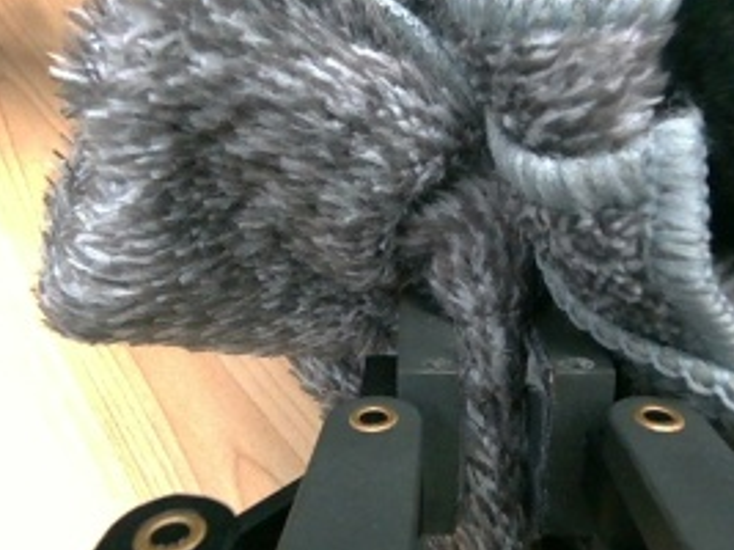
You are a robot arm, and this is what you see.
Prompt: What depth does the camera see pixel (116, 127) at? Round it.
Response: The distance from the camera to pixel (116, 127) is 9 centimeters.

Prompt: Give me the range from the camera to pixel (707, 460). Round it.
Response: Seen from the camera, pixel (707, 460) lies at a depth of 6 centimeters.

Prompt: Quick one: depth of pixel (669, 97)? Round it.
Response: The camera depth at pixel (669, 97) is 7 centimeters.

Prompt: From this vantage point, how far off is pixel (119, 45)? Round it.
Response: Along the camera's viewing axis, pixel (119, 45) is 8 centimeters out.

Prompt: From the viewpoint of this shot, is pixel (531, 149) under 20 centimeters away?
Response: yes

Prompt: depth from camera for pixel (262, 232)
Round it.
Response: Measured from the camera, pixel (262, 232) is 9 centimeters away.

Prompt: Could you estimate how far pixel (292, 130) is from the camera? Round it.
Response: The estimated depth of pixel (292, 130) from the camera is 8 centimeters.

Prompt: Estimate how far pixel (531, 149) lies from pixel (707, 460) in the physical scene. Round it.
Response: Measured in 3D, the distance from pixel (707, 460) to pixel (531, 149) is 4 centimeters.

